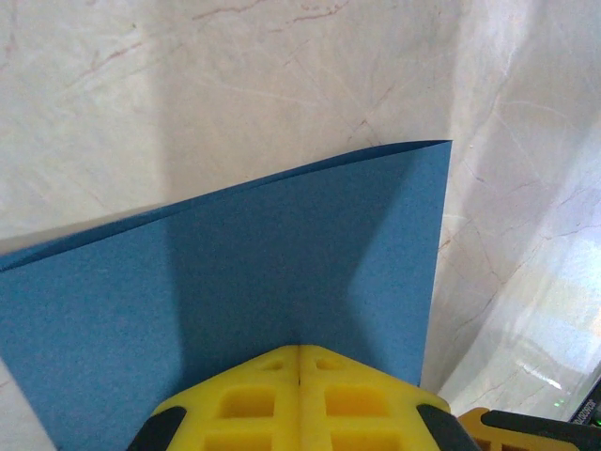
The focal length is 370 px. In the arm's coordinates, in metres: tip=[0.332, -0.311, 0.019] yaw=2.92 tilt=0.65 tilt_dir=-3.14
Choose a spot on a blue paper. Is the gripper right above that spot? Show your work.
Blue paper: pixel (314, 254)
Spot straight below the gripper: (296, 364)
Error right in the picture ≈ 0.004 m
Error up in the picture ≈ 0.031 m
Picture right, in the arm's axes = (cos(yaw), sin(yaw)) = (cos(2.92), sin(2.92)) = (-0.976, 0.220)
Picture up, in the arm's axes = (-sin(yaw), cos(yaw)) = (-0.220, -0.976)
Move = error right × picture right + error up × picture up = 0.004 × (-0.976, 0.220) + 0.031 × (-0.220, -0.976) = (-0.011, -0.029) m
Target = tip + move = (0.332, -0.311) + (-0.011, -0.029) = (0.321, -0.340) m
Length of the move = √((-0.011)² + (-0.029)²) = 0.031 m
Lined up (within 0.02 m)? 0.031 ≥ 0.02, so no
